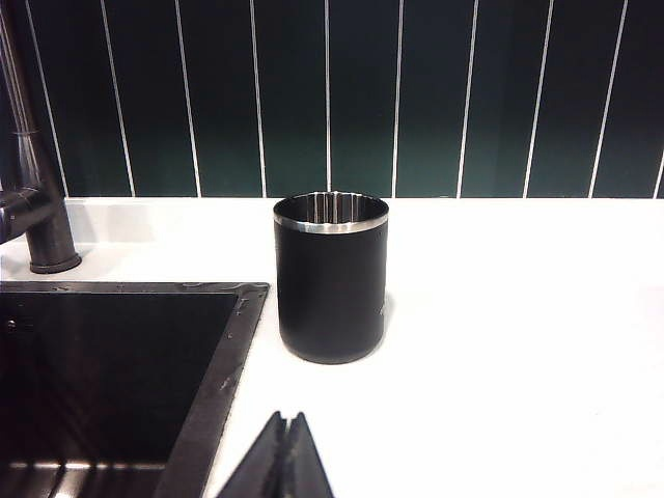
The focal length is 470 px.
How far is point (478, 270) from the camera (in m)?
0.507
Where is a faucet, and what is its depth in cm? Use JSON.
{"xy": [36, 198], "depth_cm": 46.4}
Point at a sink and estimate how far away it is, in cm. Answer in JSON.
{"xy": [105, 375], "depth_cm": 47.0}
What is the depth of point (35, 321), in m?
0.450
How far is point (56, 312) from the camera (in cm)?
44.8
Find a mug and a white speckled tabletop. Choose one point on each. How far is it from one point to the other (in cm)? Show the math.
Mug: at (330, 276), depth ~ 32.1 cm
White speckled tabletop: at (519, 332), depth ~ 39.0 cm
Gap in the image plane ~ 16.3 cm
Depth gap = 39.0 - 32.1 = 6.9 cm
Distance = sqrt(gap in the image plane**2 + depth gap**2) = sqrt(16.3**2 + 6.9**2) = 17.7 cm
